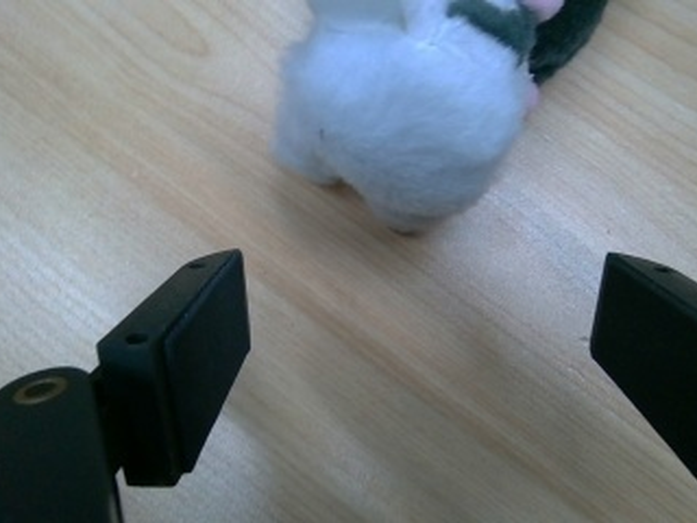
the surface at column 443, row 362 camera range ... 12.3cm
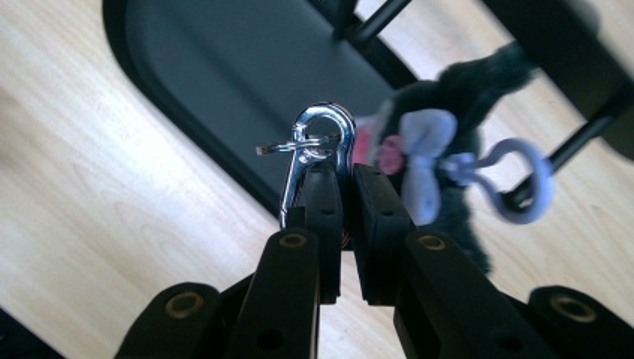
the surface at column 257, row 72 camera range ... 26.9cm
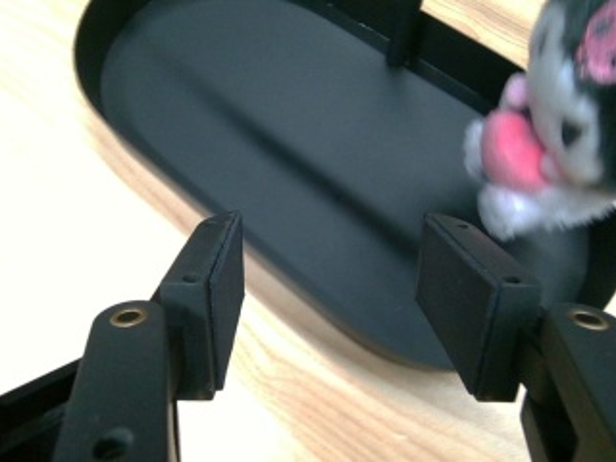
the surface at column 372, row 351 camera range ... 19.2cm
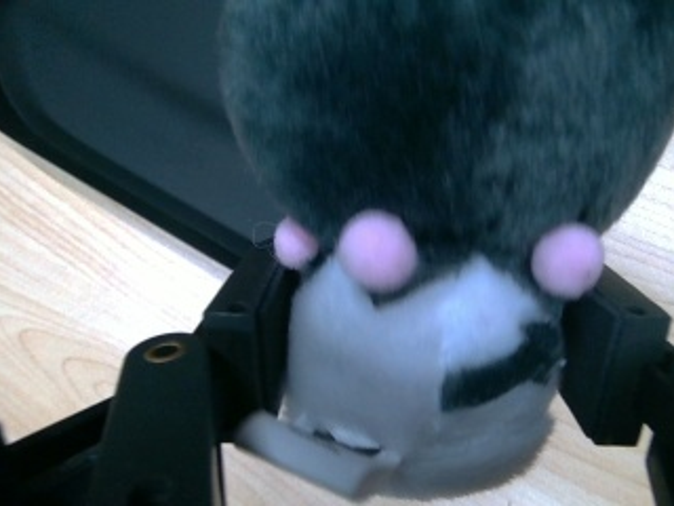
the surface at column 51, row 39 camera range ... 25.2cm
